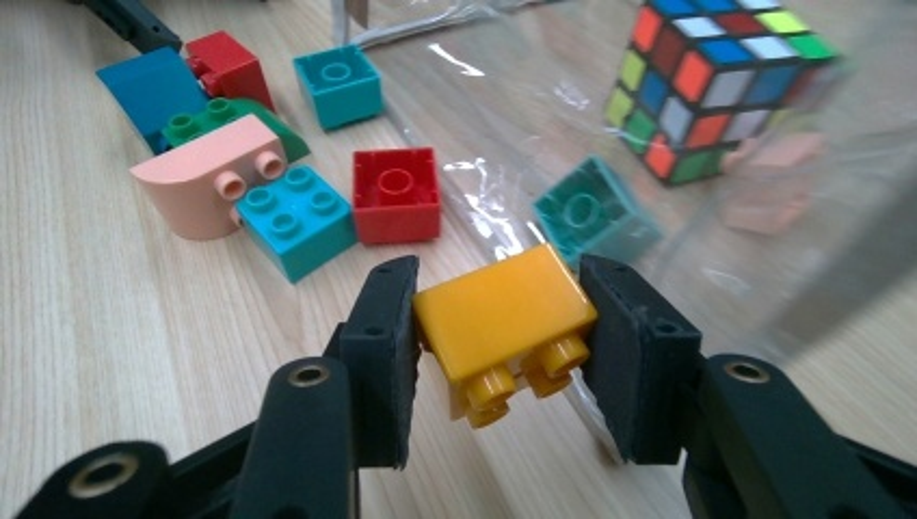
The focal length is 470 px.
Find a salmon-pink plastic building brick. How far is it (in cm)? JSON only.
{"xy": [195, 178], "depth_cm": 16.1}
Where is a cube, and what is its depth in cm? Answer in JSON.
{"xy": [338, 78], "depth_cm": 21.3}
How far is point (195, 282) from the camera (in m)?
0.173
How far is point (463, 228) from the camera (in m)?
0.193
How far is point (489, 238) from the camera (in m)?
0.190
